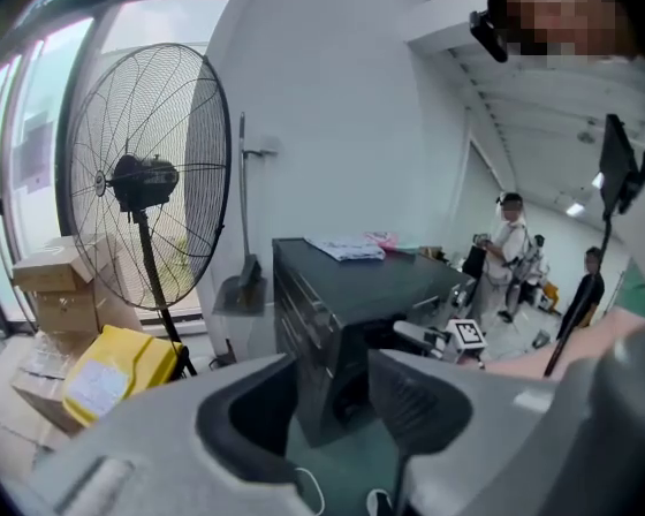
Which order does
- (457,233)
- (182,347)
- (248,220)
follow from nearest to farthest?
(182,347)
(248,220)
(457,233)

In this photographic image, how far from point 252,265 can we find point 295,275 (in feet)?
1.483

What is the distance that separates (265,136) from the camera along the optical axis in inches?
27.21

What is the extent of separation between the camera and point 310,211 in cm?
94.1

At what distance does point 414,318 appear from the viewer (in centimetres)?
33.3

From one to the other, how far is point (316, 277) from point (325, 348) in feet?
0.517

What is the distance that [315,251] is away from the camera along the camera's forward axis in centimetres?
55.1

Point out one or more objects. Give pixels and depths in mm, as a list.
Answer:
- machine [343, 311]: 283 mm

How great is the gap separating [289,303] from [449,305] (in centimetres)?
49.2

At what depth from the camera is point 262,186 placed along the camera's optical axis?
30.62 inches

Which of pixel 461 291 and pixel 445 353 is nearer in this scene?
pixel 445 353

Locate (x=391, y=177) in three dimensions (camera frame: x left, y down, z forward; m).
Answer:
(-0.477, -0.567, 1.117)

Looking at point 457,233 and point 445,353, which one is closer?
point 445,353

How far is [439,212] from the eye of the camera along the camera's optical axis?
1.582 metres

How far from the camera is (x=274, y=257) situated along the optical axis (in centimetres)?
60.8

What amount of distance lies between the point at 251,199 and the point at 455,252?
3.304m

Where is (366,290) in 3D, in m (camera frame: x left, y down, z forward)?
(-0.094, 0.069, 0.356)

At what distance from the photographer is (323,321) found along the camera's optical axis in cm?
30.5
